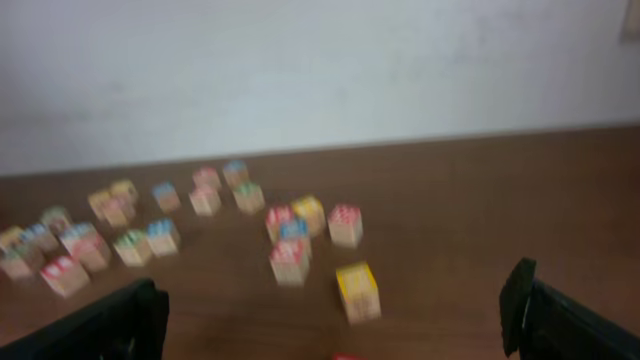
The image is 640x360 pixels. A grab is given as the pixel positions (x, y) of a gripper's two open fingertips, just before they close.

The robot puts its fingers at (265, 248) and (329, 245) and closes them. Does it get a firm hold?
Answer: Yes

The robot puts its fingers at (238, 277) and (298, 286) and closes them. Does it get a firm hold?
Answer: No

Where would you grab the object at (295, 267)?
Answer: [[260, 241], [321, 244]]

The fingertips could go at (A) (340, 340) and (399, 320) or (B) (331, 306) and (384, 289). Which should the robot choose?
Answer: B

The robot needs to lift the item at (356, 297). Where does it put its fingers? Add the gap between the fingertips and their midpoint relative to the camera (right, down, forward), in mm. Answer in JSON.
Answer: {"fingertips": [[331, 306], [385, 292]], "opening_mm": 52, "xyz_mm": [39, 112, 300]}

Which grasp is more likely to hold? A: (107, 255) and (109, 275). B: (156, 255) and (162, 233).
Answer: B

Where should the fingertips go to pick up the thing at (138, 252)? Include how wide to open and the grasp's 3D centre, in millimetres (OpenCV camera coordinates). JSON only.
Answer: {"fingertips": [[117, 259], [183, 233]], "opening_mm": 86, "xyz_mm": [-223, 90, 433]}

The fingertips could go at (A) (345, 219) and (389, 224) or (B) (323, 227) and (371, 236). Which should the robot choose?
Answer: B

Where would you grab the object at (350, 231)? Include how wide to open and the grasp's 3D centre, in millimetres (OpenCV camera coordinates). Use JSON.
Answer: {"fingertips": [[326, 228], [368, 235]], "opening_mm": 54, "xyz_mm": [36, 63, 390]}

